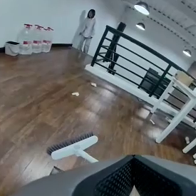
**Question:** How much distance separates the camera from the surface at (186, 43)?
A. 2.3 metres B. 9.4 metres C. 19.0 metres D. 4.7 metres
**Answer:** D.

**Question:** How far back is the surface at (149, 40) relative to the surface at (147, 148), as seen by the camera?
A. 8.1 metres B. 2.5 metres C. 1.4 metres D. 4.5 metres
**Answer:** D.

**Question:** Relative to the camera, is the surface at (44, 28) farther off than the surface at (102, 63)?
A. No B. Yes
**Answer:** A.

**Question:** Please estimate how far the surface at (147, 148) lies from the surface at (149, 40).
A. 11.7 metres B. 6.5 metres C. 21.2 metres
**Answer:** B.

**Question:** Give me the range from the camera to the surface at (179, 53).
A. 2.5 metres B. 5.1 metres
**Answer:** B.

